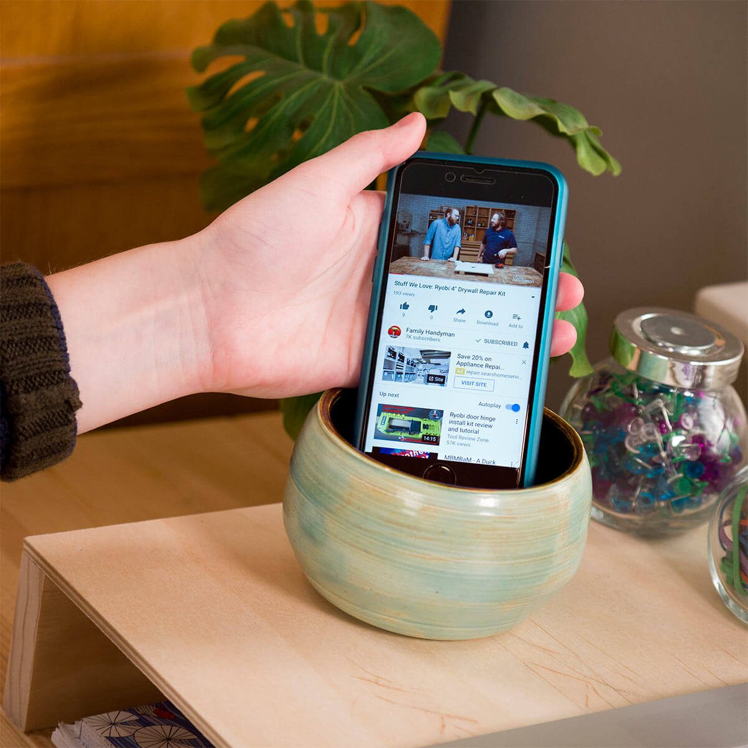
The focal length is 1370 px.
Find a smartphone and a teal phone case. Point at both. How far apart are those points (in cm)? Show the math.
Smartphone: at (461, 318), depth: about 55.7 cm
Teal phone case: at (545, 311), depth: about 55.5 cm
Gap in the image plane: about 3.4 cm
Depth gap = 55.7 - 55.5 = 0.2 cm
Distance = sqrt(gap in the image plane^2 + depth gap^2) = sqrt(3.4^2 + 0.2^2) = 3.4 cm
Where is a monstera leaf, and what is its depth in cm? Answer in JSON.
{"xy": [516, 110], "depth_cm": 68.0}
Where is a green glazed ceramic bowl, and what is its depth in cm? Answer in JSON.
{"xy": [431, 533], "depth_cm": 50.3}
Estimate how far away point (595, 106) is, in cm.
87.0
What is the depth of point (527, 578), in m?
0.515
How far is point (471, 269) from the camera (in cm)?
55.9
